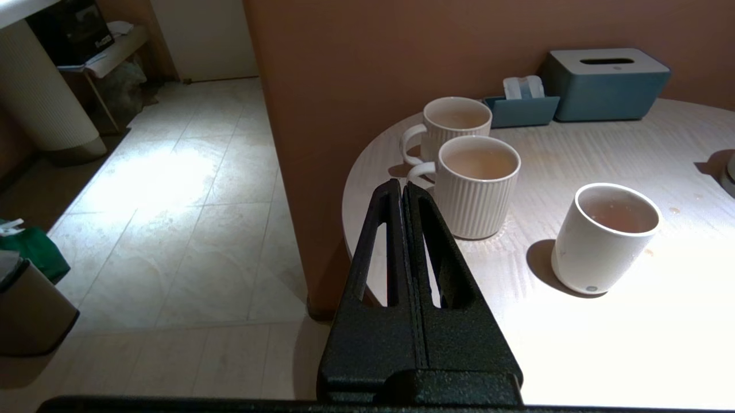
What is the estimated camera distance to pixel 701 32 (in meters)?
0.672

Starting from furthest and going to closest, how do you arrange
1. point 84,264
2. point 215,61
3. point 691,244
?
point 215,61, point 84,264, point 691,244

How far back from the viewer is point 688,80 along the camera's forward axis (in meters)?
0.737

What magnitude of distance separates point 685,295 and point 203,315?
3.918 ft

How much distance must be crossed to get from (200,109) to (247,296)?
1.380 metres

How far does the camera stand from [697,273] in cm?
40.9

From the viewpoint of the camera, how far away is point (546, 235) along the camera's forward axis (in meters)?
0.465

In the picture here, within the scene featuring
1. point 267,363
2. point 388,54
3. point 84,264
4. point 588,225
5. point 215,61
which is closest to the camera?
point 588,225

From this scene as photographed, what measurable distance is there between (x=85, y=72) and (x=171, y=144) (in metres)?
0.475

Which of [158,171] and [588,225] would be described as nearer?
[588,225]

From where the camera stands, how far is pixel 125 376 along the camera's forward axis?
3.458ft

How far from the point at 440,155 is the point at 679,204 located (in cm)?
35.9

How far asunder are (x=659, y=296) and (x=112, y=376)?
1.306 meters

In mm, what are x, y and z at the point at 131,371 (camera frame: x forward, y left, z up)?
(1060, 684, -464)

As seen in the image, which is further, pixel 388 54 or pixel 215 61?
pixel 215 61

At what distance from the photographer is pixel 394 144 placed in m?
0.607

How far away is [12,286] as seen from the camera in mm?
1012

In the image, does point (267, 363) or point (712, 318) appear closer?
point (712, 318)

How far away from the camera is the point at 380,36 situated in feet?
2.127

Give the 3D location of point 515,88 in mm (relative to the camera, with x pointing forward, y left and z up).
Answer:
(658, -269, 224)

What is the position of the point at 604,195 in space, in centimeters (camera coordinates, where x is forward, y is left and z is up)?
(37.8, -24.7, 1.7)

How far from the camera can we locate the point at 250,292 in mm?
1233

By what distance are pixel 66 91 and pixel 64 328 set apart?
3.514 ft
